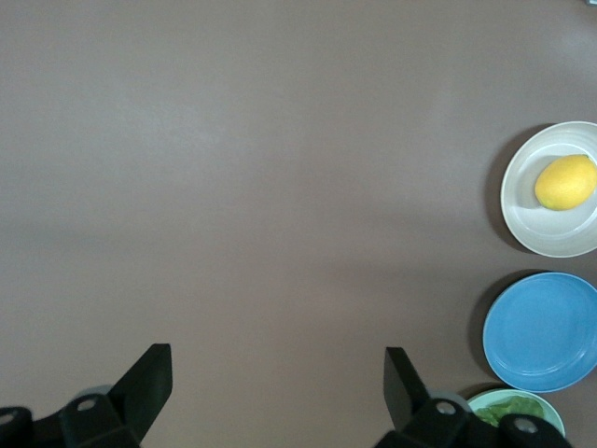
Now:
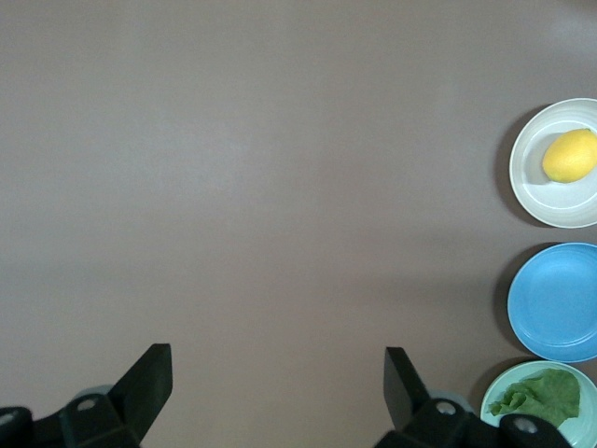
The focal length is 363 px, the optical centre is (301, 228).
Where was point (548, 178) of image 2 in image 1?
[539, 203]
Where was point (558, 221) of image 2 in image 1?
[543, 248]
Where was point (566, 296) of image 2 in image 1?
[542, 325]
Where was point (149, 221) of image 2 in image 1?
[102, 212]
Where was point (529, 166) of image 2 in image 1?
[521, 188]
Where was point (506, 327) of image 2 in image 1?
[479, 351]
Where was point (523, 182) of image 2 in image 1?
[513, 204]
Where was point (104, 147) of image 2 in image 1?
[51, 122]
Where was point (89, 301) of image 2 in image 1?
[27, 296]
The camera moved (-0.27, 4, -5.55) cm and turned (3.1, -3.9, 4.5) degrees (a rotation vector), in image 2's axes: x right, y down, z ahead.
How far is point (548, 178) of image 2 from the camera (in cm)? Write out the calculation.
In image 1: (539, 203)
Lens distortion: small
Corrected for the turn = (539, 203) rotated by (-3.1, 3.9, -4.5) degrees = (573, 202)
Parallax in x = 573 - 548 = 25 px
Pixels from centre = 573 - 301 = 272 px
Depth = (focal length * move right - pixels from centre * move ahead) / parallax = (363 * (-0.27) - 272 * (-5.55)) / 25 = (-98.01 - (-1509.6)) / 25 = 1411.59 / 25 = 56.5 cm
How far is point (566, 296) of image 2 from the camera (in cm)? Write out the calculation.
In image 1: (542, 325)
Lens distortion: small
Corrected for the turn = (542, 325) rotated by (-3.1, 3.9, -4.5) degrees = (592, 330)
Parallax in y = 330 - 296 = 34 px
Pixels from centre = 330 - 228 = 102 px
Depth = (focal length * move down - pixels from centre * move ahead) / parallax = (363 * 4 - 102 * (-5.55)) / 34 = (1452 - (-566.1)) / 34 = 2018.1 / 34 = 59.4 cm
